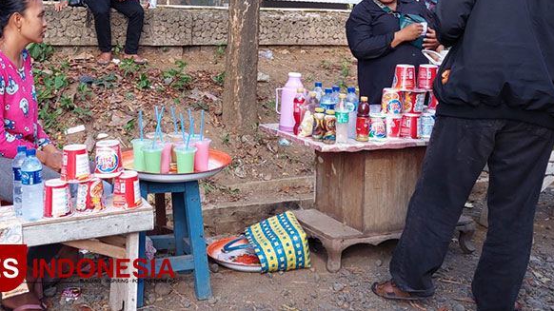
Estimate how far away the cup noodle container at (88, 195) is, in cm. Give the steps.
Endpoints: (90, 178), (90, 213)
Real size: about 17.0 cm
Apparent size = 213 - 178 = 35 px
Focal length: about 580 px
Depth = focal length * real size / apparent size = 580 * 17.0 / 35 = 281.7 cm
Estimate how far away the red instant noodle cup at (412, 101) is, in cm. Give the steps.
Endpoints: (402, 100), (425, 100)
Real size: about 15.0 cm
Apparent size = 425 - 402 = 23 px
Depth = focal length * real size / apparent size = 580 * 15.0 / 23 = 378.3 cm
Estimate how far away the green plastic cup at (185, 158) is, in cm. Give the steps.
Endpoints: (183, 146), (183, 173)
Real size: about 15.3 cm
Apparent size = 173 - 146 = 27 px
Depth = focal length * real size / apparent size = 580 * 15.3 / 27 = 328.7 cm
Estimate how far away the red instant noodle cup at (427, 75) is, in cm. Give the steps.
Endpoints: (427, 64), (427, 90)
Real size: about 17.4 cm
Apparent size = 90 - 64 = 26 px
Depth = focal length * real size / apparent size = 580 * 17.4 / 26 = 388.2 cm
